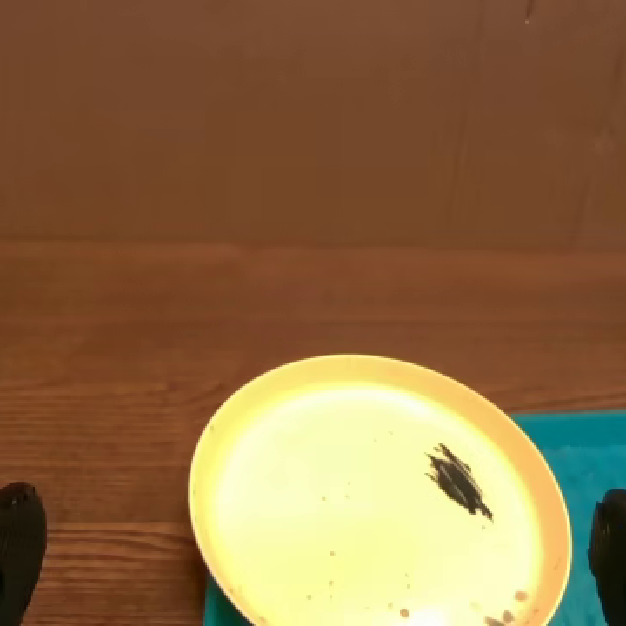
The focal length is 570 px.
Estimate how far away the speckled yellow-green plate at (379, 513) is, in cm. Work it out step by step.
Actual size ≈ 18.3 cm
Opposite edges: (190, 490), (559, 490)
Size in the image = 559 − 190 = 369 px
Distance = focal length × actual size ÷ size in the image = 570 × 18.3 ÷ 369 = 28.3 cm
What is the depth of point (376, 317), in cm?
48.1
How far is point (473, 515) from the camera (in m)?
0.288
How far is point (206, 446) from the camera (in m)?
0.283
